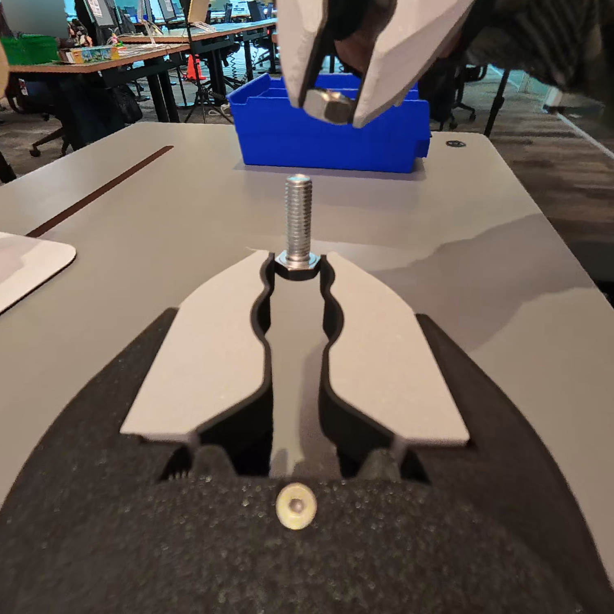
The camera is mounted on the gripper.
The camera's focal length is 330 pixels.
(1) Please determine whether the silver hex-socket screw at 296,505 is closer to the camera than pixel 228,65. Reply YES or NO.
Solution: YES
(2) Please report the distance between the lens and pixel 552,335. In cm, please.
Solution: I'd say 26.0 cm.
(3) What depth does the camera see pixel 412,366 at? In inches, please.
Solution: Around 3.2 in.
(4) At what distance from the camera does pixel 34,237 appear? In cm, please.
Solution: It's about 37.2 cm away.
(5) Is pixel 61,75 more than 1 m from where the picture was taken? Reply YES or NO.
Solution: YES
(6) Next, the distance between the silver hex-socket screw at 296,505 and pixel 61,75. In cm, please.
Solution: I get 277.3 cm.
